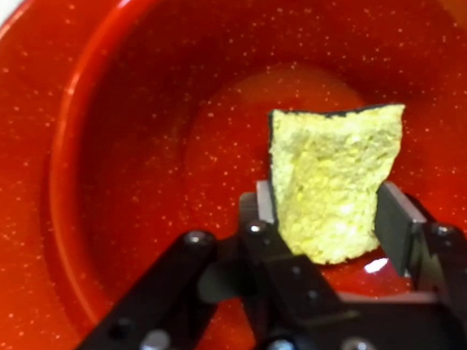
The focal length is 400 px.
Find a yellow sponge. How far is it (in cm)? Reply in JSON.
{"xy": [334, 148], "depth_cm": 15.3}
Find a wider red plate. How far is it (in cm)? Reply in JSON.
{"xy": [34, 291], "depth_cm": 15.8}
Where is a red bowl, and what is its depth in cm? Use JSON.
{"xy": [224, 45], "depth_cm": 15.6}
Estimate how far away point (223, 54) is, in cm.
15.9
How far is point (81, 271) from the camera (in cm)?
14.6
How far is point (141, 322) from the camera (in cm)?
8.9
